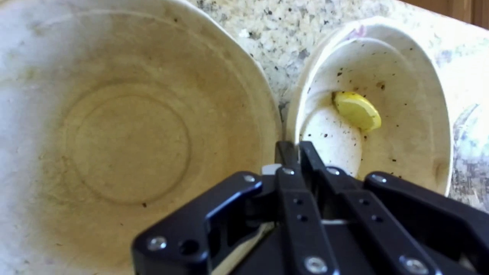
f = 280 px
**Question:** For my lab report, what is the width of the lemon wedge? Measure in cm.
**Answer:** 2.9 centimeters.

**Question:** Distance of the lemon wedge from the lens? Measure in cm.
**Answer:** 25.5 centimeters.

